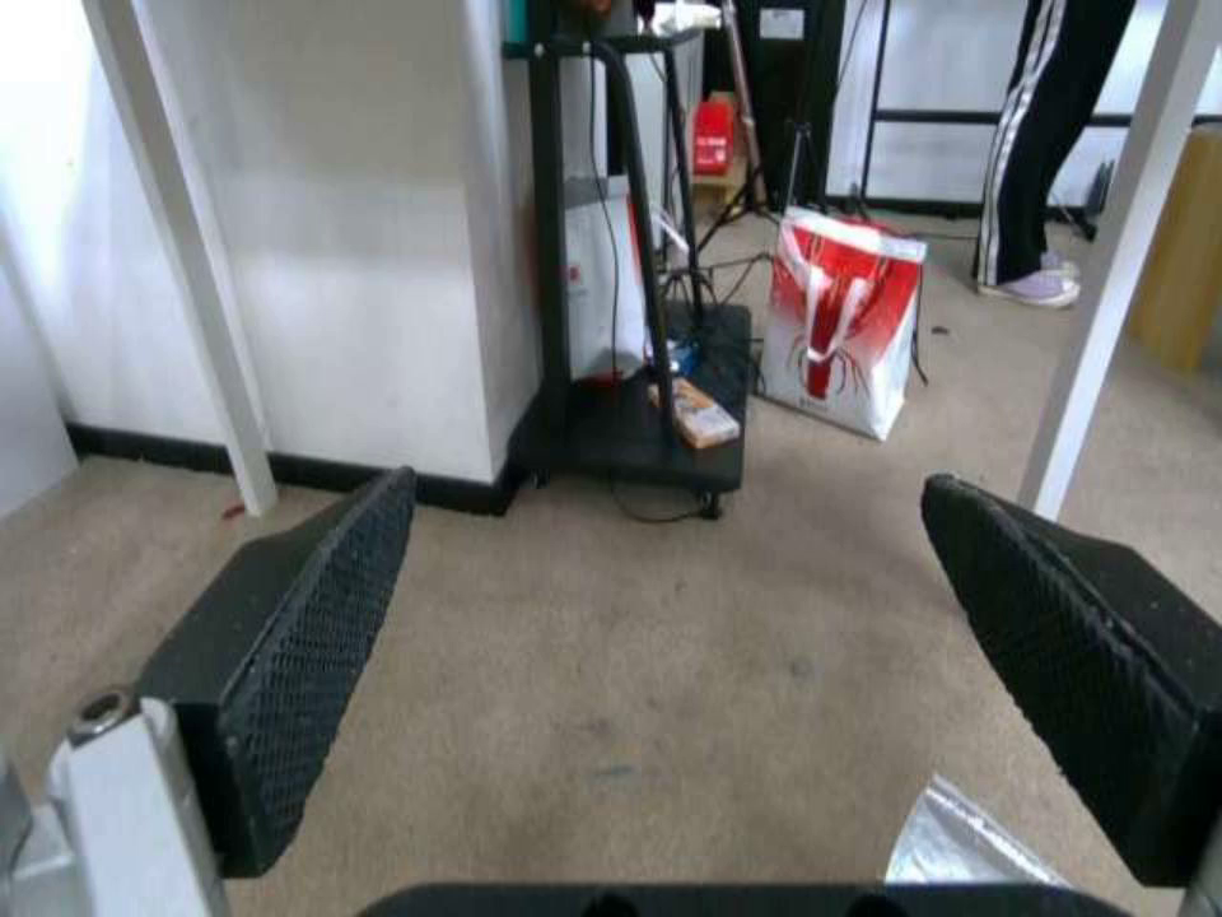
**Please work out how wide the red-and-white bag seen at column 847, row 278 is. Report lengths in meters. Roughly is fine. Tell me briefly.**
Looks like 0.3m.

